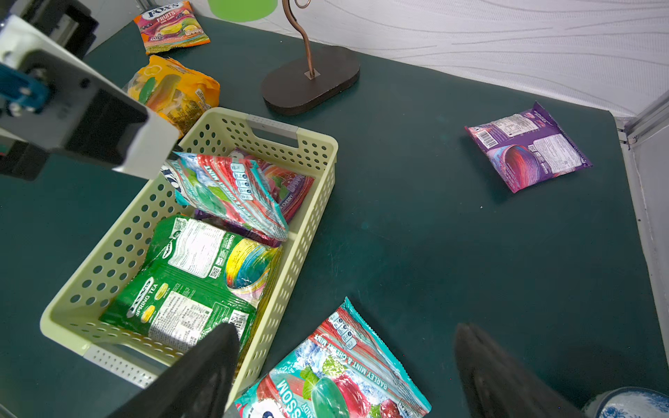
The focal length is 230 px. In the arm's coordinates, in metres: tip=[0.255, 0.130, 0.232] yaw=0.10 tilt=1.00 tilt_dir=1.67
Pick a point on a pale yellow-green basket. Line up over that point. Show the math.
Pale yellow-green basket: at (110, 346)
Where the gripper would land: (342, 348)
Gap right in the picture ~ -0.219 m
Gap up in the picture ~ -0.001 m
Picture right, in the arm's axes = (cos(yaw), sin(yaw)) = (cos(0.10), sin(0.10)) = (0.995, 0.100)
Picture up, in the arm's axes = (-sin(yaw), cos(yaw)) = (-0.100, 0.995)
Move = gap right * picture right + gap up * picture up = -0.219 * (0.995, 0.100) + (-0.001) * (-0.100, 0.995) = (-0.218, -0.023) m
Target = tip + move = (0.255, 0.130) + (-0.218, -0.023) = (0.037, 0.107) m
Length of the move = sqrt((-0.218)**2 + (-0.023)**2) = 0.219 m
Lined up before moving (within 0.02 m)? 0.219 >= 0.02, so no
